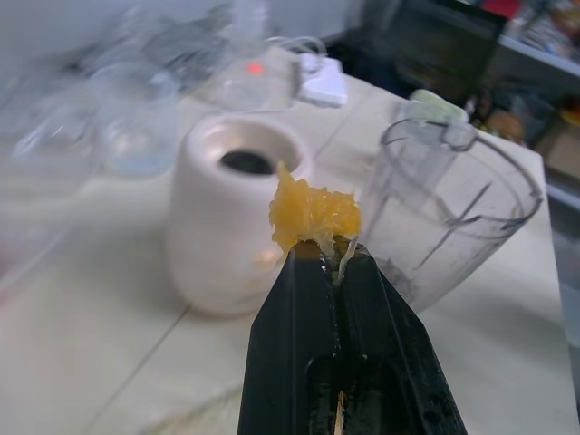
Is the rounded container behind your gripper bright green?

No, it's white.

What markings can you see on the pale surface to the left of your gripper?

A thin, dark straight line.

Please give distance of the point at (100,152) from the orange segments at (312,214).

41.1 cm.

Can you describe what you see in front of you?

My dark gripper is holding a small, ragged piece of yellow-orange material above a pale surface. Behind it are a rounded white container with an open top and a tilted clear container. Other clear items and a small white object are blurred in the background.

